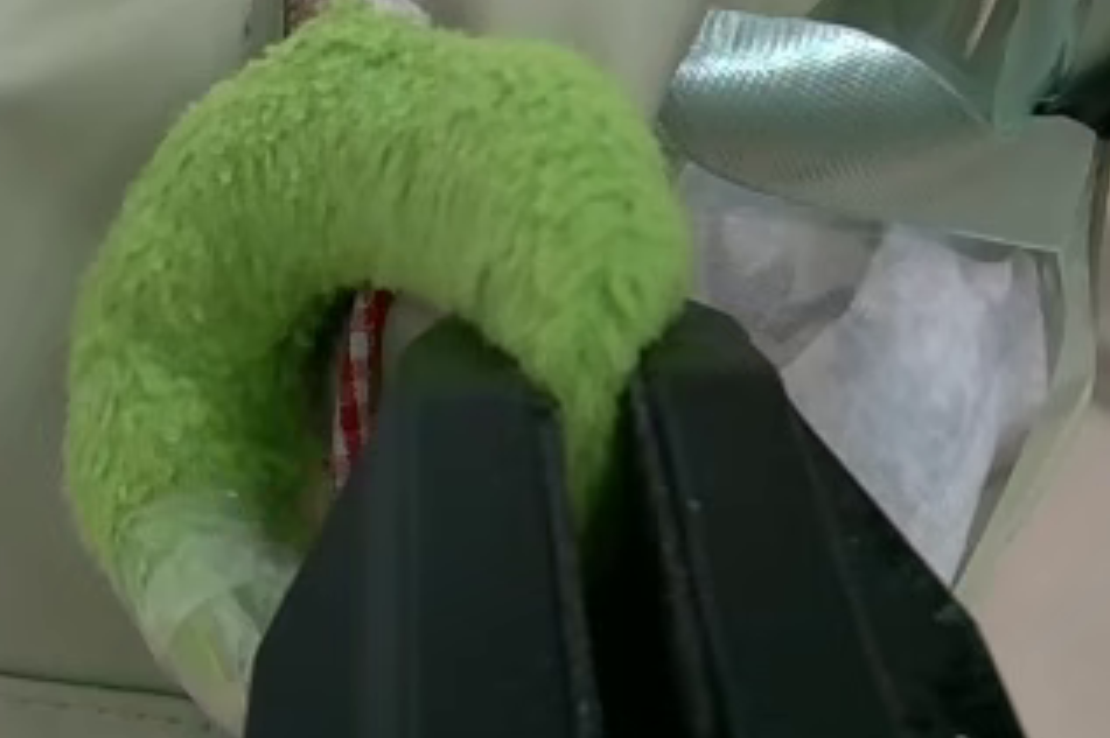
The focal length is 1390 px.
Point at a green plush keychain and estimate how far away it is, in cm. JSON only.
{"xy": [477, 176], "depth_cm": 8.4}
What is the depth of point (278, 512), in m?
0.101
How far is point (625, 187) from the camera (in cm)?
8.2
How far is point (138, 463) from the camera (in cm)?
10.0
